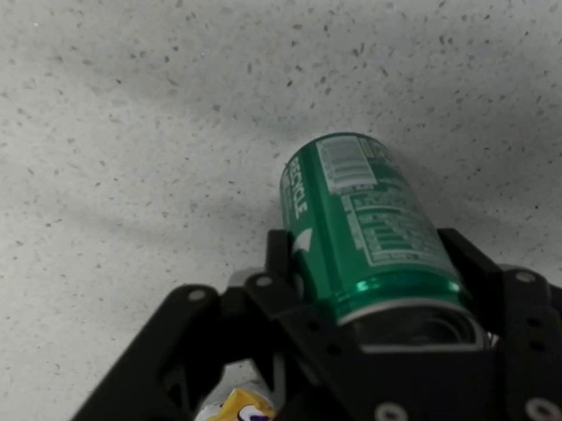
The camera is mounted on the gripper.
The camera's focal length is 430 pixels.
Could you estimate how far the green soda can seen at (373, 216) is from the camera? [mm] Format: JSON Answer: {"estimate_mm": 135}
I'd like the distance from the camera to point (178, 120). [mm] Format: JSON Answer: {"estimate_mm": 179}
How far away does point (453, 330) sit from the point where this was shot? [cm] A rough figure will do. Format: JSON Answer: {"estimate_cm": 12}
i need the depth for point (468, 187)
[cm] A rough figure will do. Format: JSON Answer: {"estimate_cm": 21}
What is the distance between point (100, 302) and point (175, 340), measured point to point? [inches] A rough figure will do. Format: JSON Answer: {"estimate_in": 6}
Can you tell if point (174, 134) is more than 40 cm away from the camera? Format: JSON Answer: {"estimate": false}
